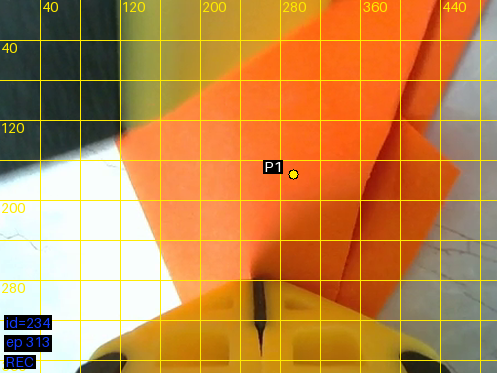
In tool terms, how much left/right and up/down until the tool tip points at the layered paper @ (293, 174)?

5 millimetres right and 32 millimetres up

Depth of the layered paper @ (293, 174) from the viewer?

About 79 millimetres

